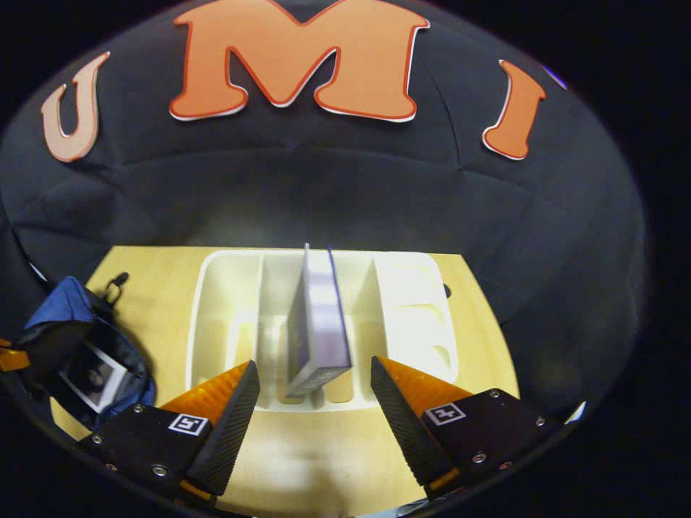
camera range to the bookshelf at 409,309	11.8 inches
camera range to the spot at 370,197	16.2 inches
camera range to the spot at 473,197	16.5 inches
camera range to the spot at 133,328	12.1 inches
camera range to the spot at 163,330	13.1 inches
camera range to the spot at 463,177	14.6 inches
